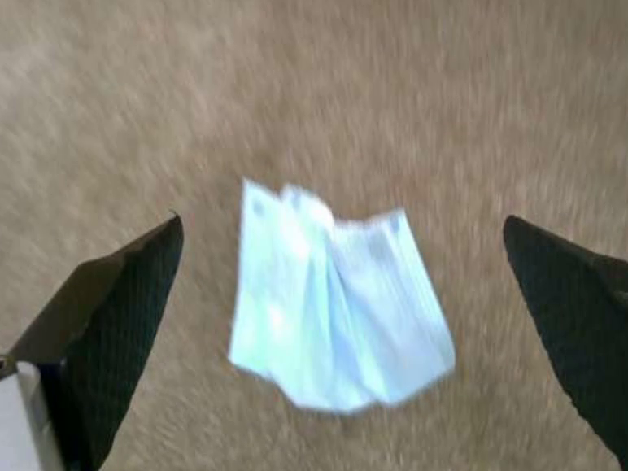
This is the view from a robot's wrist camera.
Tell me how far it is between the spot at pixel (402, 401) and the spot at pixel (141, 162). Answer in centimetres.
21.0 centimetres or so.
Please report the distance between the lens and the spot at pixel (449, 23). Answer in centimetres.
About 31.3 centimetres.
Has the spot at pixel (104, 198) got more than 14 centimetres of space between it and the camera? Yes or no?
yes
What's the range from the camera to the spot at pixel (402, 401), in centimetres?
It's about 22.4 centimetres away.
